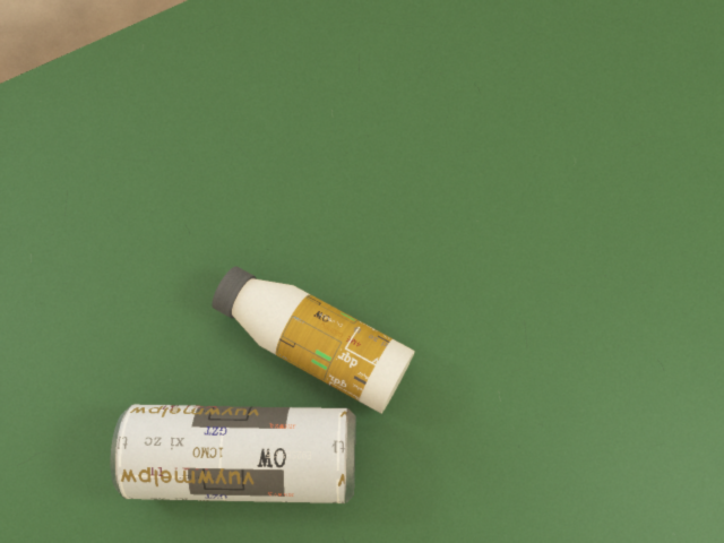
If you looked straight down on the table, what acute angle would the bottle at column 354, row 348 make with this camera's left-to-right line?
29 deg.
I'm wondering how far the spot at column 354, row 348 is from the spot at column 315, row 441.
0.059 m.
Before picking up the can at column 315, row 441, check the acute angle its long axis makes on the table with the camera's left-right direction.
1 deg.
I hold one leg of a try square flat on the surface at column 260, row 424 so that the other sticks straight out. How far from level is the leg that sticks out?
58 deg.
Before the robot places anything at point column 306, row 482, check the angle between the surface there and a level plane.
39 deg.
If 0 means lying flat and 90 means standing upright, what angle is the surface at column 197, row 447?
1 deg.
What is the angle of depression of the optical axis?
72 deg.
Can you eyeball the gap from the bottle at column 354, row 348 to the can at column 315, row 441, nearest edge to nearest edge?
0.008 m.
